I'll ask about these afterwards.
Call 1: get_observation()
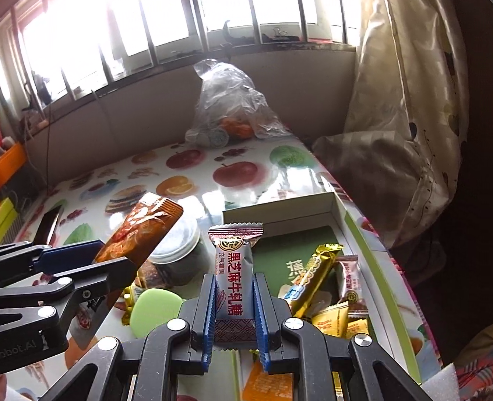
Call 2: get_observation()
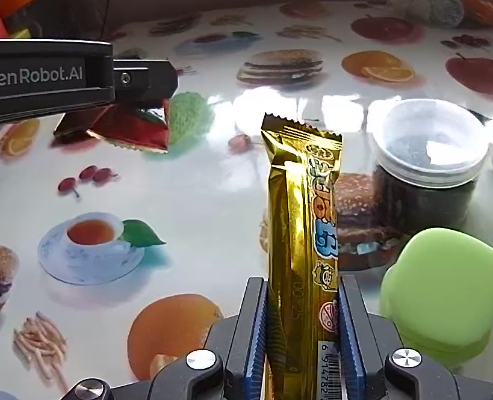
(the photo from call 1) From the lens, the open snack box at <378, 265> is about 0.18 m away.
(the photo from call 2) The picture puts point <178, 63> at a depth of 0.45 m.
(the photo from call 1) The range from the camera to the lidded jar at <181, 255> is 0.21 m.
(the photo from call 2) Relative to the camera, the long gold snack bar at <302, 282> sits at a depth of 0.10 m.
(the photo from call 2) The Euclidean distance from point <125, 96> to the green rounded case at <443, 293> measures 0.15 m.
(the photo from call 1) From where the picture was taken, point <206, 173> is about 0.43 m away.
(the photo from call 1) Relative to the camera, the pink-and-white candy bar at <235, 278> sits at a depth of 0.11 m.
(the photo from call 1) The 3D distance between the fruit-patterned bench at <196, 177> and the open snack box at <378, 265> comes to 0.34 m.
